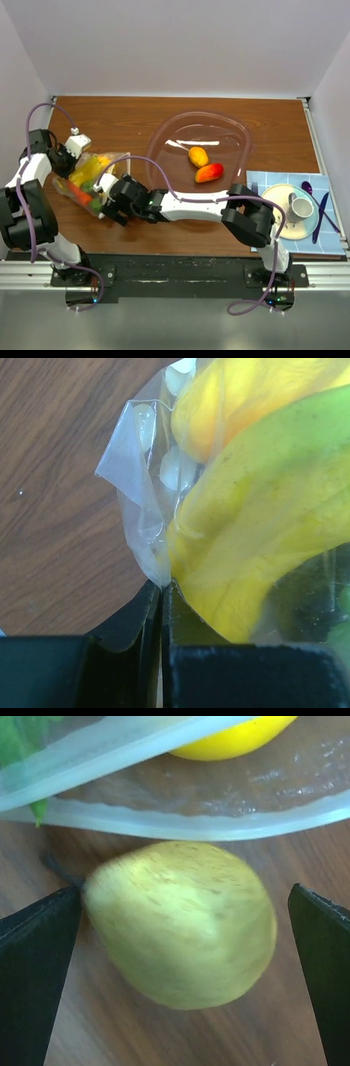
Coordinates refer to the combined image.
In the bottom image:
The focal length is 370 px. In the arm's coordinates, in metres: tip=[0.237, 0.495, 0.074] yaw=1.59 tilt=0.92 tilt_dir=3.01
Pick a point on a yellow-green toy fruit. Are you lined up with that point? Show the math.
Yellow-green toy fruit: pixel (180, 922)
Where the gripper would land if it went straight down: (183, 893)
Gap right in the image ≈ -0.003 m
Gap up in the image ≈ -0.009 m
Image right, in the arm's axes = (cos(yaw), sin(yaw)) = (cos(1.59), sin(1.59)) = (-0.019, 1.000)
Image up, in the arm's axes = (-sin(yaw), cos(yaw)) = (-1.000, -0.019)
Move = gap right × image right + gap up × image up = -0.003 × (-0.019, 1.000) + (-0.009) × (-1.000, -0.019) = (0.009, -0.003) m
Goal = tip + move = (0.237, 0.495) + (0.009, -0.003) = (0.246, 0.492) m
Distance to move = √(0.009² + (-0.003)²) = 0.009 m
Lined up (within 0.02 m)? 0.009 < 0.02, so yes
